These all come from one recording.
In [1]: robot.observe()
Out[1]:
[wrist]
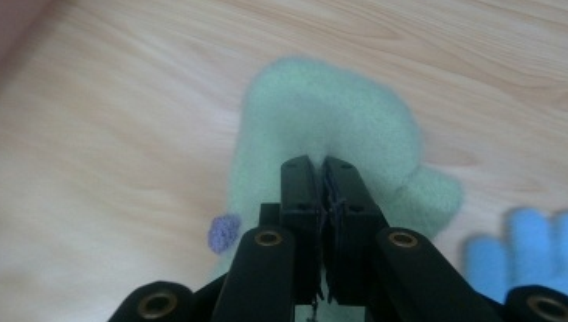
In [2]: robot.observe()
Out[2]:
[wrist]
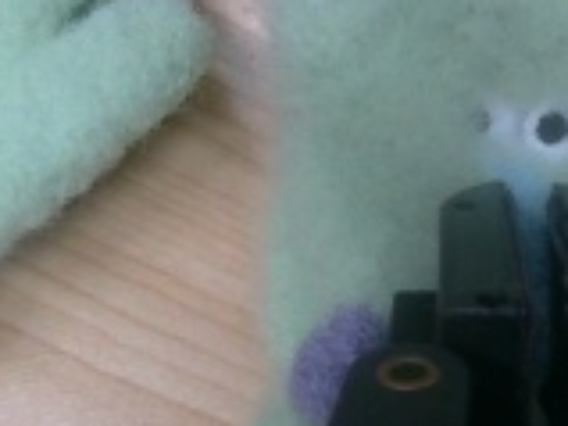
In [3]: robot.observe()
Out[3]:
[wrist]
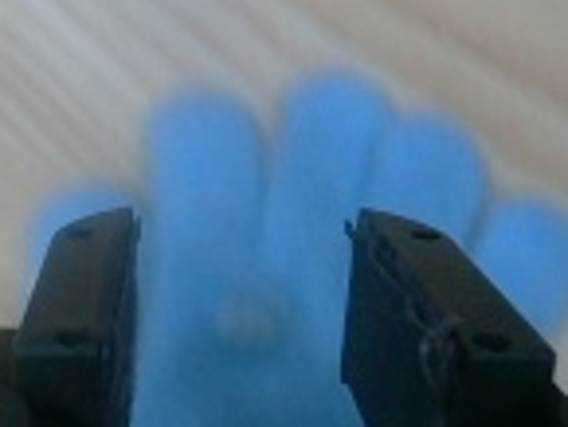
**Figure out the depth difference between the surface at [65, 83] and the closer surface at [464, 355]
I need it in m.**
0.080

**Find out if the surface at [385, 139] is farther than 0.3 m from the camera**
no

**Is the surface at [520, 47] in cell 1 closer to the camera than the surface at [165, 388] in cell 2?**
no

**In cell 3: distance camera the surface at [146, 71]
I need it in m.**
0.158

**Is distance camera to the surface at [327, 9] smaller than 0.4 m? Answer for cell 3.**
yes

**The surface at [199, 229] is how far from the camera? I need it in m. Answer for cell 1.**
0.181

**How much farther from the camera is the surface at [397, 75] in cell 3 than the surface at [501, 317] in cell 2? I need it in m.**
0.095

